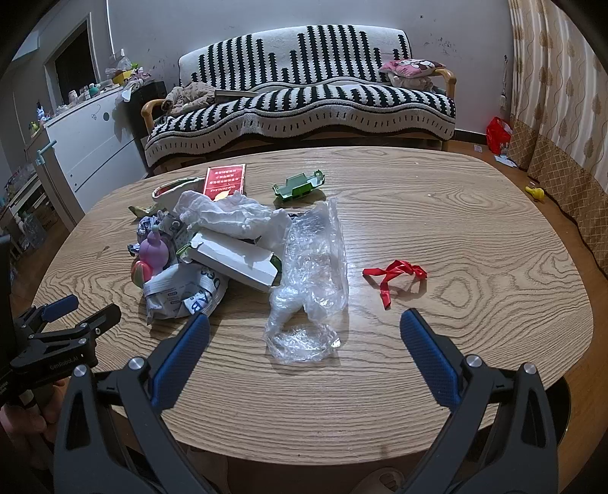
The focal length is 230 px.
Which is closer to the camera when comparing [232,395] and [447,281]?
[232,395]

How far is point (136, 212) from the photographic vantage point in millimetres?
380

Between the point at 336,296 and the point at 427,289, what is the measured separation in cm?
10.8

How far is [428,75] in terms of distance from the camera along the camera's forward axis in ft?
2.980

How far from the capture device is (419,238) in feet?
0.917

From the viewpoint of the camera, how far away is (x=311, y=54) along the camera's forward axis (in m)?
1.117

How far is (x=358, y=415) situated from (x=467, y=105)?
235.8cm

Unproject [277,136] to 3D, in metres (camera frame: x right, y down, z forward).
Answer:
(-0.123, -0.512, 0.980)

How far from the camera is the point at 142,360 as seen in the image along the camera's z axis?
0.206ft

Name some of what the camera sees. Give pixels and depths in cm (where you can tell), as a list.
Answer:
- red bag [498,135]
- red ribbon [391,275]: 22.5 cm
- clear plastic bag [312,274]
- white box [236,262]: 22.3 cm
- green tray [300,186]: 34.4 cm

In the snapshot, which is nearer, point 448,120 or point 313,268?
point 313,268

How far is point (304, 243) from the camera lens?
243 mm

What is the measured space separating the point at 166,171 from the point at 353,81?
4.069ft

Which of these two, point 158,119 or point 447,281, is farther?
point 158,119

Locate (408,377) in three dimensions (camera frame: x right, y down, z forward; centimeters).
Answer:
(9.1, 11.3, 16.8)

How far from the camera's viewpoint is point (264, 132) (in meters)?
0.963

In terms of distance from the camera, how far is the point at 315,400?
0.166m

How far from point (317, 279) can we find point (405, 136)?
106.4 cm
